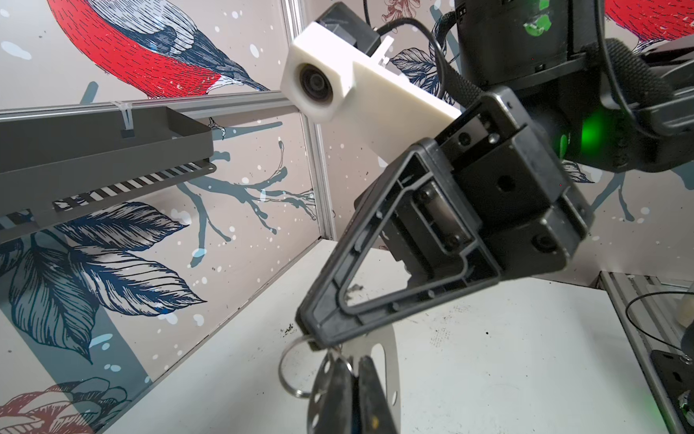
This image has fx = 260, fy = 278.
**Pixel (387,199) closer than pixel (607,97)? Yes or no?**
yes

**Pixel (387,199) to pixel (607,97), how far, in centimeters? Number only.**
14.6

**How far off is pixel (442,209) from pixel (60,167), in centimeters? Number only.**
35.1

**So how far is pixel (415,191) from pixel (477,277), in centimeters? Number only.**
4.4

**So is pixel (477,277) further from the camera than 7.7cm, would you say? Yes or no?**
yes

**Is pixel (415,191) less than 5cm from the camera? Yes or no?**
no

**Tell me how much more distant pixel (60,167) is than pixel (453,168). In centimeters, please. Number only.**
13.8

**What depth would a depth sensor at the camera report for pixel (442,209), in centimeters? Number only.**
11.4

